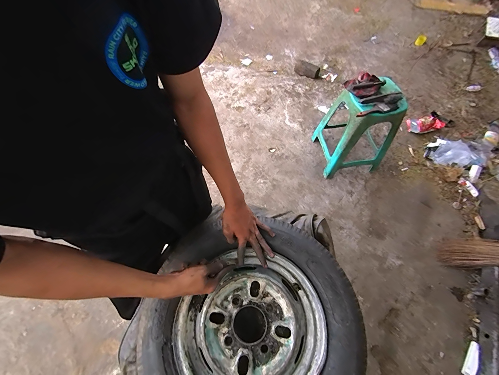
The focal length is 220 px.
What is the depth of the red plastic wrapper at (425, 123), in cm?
151.7
